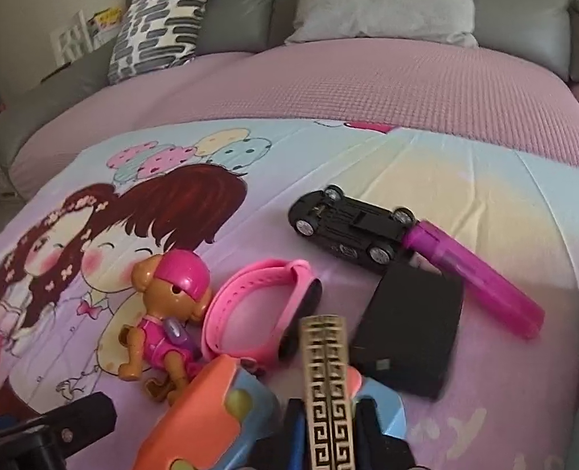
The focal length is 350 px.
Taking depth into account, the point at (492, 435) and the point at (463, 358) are 3.9 cm apart.
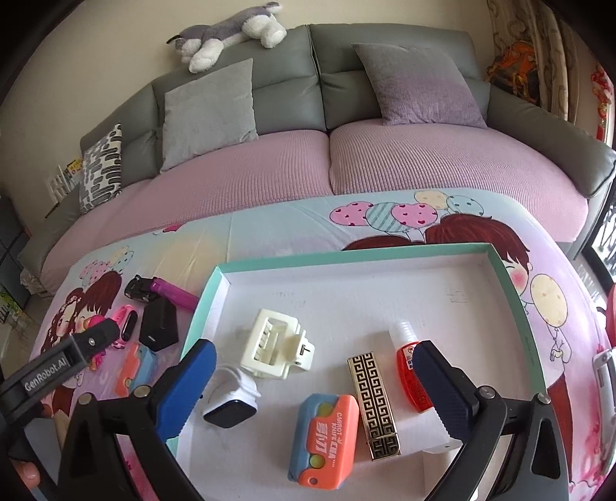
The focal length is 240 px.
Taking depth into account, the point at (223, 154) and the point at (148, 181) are 54.4 cm apart.
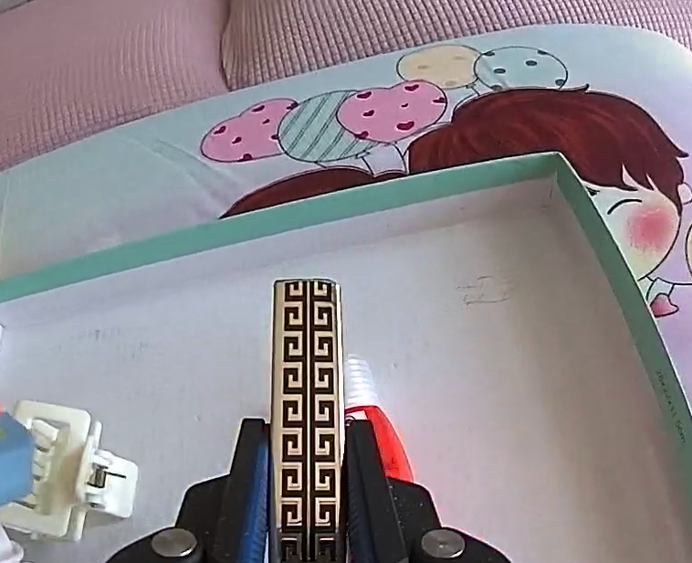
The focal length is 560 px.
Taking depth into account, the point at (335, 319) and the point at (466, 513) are 9.3 cm apart.
